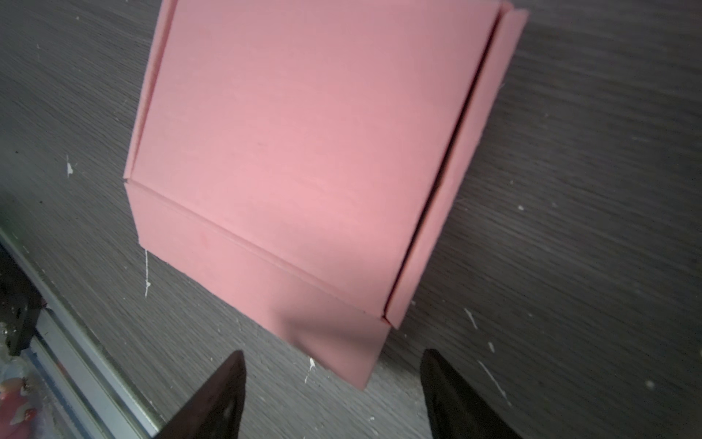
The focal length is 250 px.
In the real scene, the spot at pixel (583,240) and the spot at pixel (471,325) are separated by 55 mm, point to point.
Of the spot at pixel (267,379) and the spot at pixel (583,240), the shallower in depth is the spot at pixel (583,240).
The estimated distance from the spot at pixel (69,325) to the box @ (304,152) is 282 mm.
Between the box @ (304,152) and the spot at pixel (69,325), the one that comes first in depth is the box @ (304,152).
